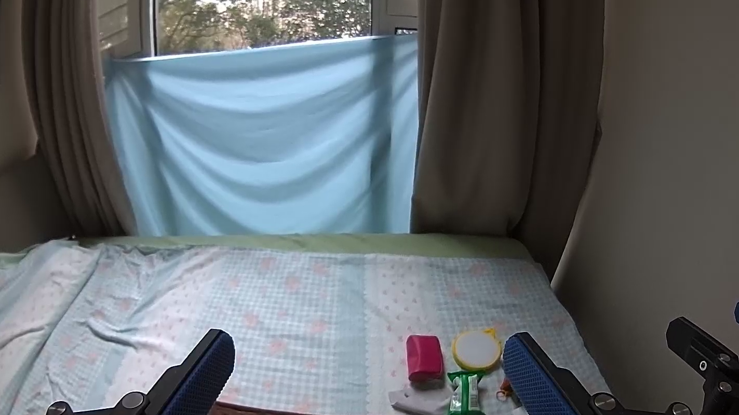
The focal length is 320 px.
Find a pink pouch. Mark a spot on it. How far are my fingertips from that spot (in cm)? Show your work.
Where the fingertips would meet: pixel (370, 325), depth ≈ 13.1 cm
Pink pouch: pixel (423, 349), depth ≈ 62.5 cm
Forward = object depth - fingertip depth = 62.5 - 13.1 = 49.4 cm
Right of the fingertips ≈ 10.8 cm
Down from the fingertips ≈ 18.6 cm
Straight-line distance = √(forward² + right² + down²) = √(49.4² + 10.8² + 18.6²) = 53.9 cm
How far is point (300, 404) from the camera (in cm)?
56.2
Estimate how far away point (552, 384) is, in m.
0.079
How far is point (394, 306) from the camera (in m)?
0.783
